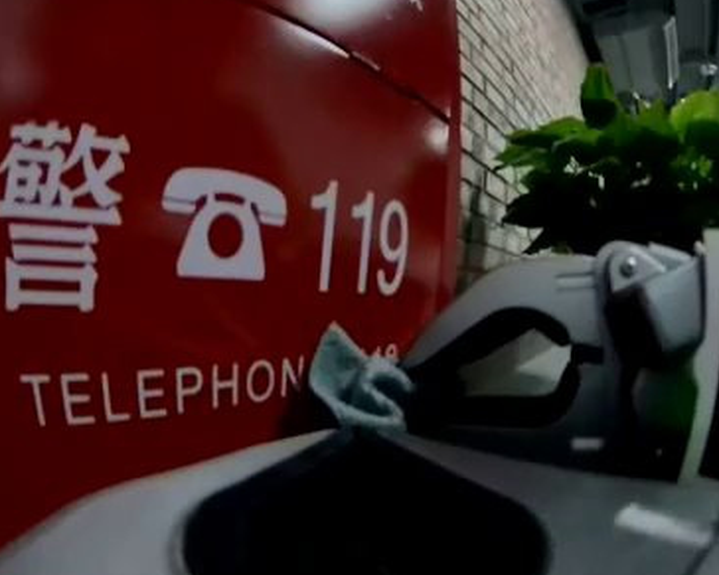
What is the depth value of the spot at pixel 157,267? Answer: 8.7 centimetres
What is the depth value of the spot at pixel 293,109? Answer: 11.3 centimetres
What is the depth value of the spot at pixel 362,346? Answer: 15.5 centimetres
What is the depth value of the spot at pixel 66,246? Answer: 6.6 centimetres
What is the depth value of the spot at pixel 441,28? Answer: 17.7 centimetres
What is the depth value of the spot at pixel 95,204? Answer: 7.1 centimetres
